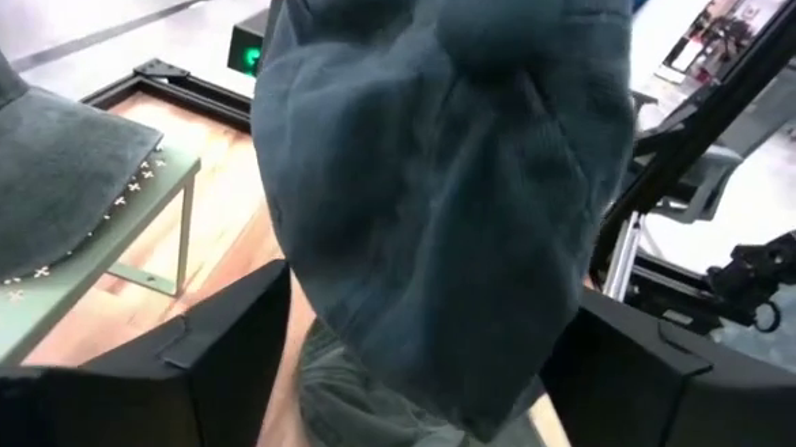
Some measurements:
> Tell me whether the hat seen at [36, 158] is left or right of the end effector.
left
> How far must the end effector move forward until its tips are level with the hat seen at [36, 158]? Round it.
0.15 meters along the approach axis.
